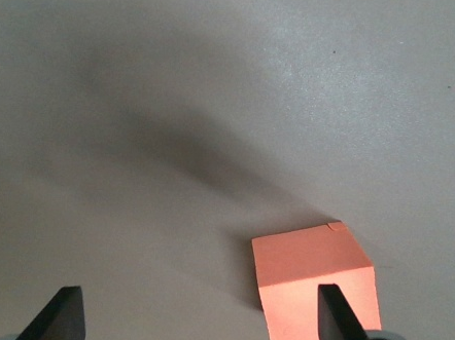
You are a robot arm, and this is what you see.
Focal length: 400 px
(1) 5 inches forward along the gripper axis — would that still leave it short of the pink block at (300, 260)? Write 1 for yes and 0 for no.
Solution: 0
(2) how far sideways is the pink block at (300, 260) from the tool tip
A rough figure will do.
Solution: Just about 2 inches to the right.
